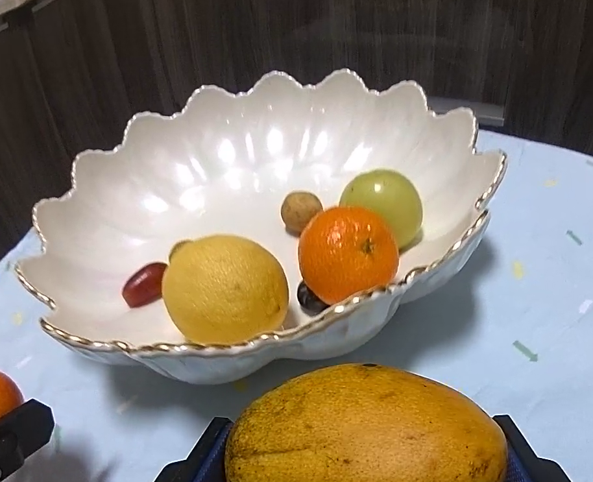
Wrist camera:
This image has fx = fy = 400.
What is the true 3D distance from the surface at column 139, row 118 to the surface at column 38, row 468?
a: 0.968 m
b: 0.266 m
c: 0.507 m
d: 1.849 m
b
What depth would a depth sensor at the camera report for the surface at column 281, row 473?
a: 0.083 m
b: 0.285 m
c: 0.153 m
a
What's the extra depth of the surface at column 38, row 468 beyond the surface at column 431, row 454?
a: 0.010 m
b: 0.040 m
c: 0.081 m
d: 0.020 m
c
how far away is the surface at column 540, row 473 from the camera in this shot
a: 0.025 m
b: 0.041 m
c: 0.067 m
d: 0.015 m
c
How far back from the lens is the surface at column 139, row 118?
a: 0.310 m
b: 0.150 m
a
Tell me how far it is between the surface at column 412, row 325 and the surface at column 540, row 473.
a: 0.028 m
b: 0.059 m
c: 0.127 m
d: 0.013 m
c
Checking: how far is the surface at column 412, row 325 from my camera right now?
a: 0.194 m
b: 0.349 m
a
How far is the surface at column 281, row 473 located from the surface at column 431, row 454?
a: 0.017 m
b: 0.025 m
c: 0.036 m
c
